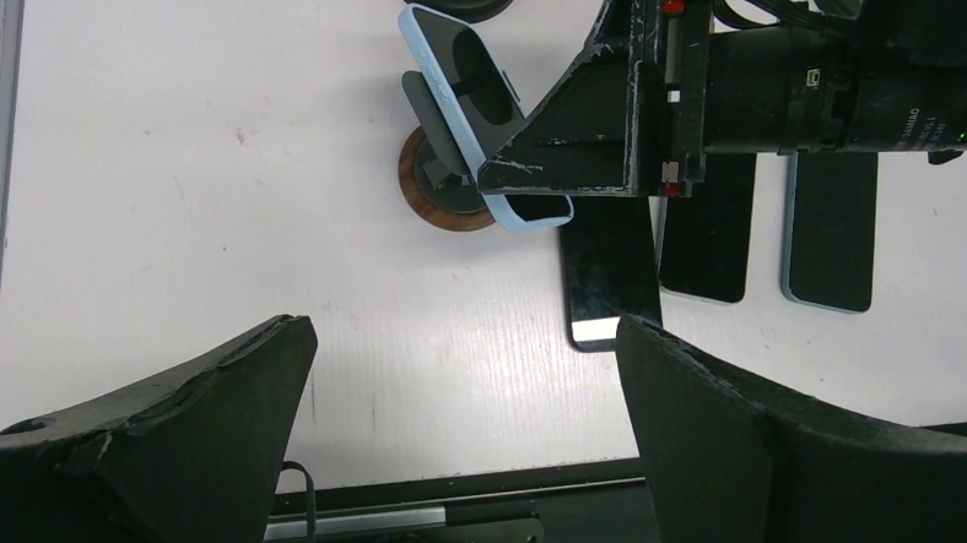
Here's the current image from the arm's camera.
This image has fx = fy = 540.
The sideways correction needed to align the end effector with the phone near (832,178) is 291 millimeters to the right.
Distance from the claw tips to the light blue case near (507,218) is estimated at 126 millimeters.
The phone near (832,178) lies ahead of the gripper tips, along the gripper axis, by 238 millimeters.
